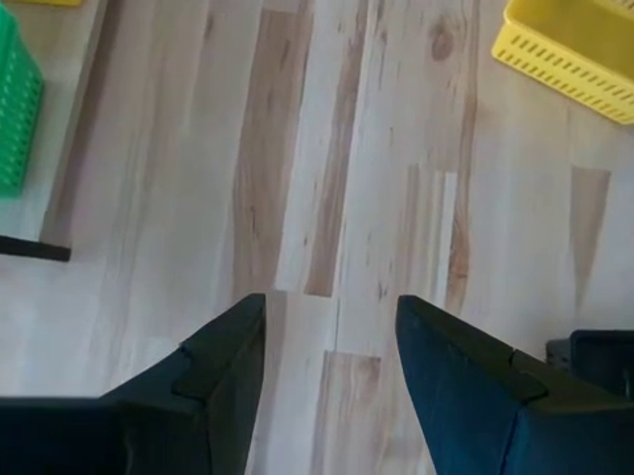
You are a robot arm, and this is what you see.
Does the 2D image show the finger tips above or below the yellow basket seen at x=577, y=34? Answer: below
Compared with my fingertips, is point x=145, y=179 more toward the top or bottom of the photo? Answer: top
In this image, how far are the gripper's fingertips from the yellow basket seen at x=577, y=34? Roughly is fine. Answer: 38 centimeters
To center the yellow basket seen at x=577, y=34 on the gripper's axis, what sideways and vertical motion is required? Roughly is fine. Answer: 22 centimeters right; 10 centimeters up
